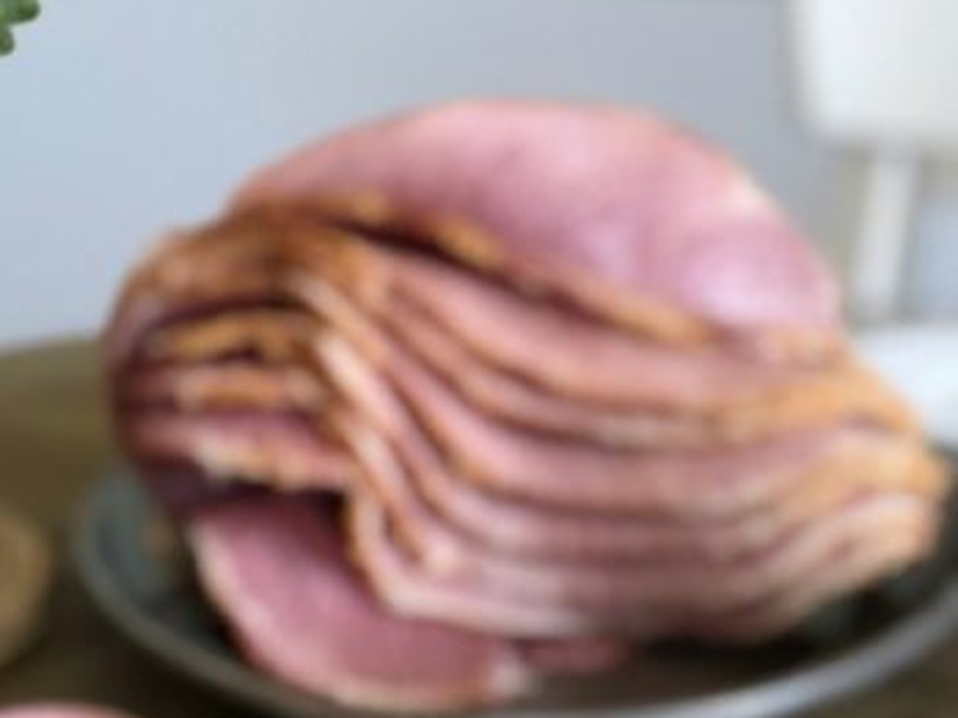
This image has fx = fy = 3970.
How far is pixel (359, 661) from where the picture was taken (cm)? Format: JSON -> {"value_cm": 112.6}
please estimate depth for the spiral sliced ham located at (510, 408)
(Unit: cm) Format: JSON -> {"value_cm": 111.8}
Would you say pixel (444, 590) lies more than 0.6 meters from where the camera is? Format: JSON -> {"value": true}
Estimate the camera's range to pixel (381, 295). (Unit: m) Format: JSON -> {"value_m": 1.125}
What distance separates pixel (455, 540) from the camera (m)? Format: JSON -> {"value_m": 1.133}
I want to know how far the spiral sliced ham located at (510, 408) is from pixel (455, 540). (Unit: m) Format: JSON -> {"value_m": 0.041}
